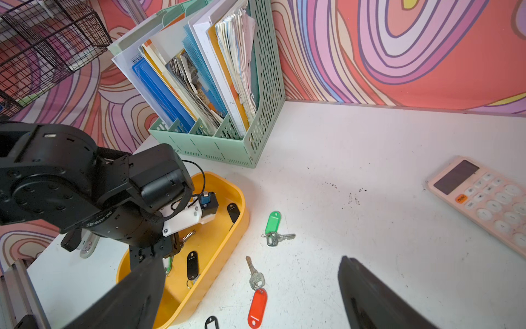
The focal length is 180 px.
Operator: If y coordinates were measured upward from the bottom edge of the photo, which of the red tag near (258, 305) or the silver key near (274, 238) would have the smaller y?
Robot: the red tag
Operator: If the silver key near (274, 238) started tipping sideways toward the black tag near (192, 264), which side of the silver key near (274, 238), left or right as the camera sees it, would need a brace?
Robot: left
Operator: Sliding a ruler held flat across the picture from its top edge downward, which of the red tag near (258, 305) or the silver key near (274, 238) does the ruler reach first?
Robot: the silver key
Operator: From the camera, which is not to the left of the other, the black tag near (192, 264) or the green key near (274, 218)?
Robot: the green key
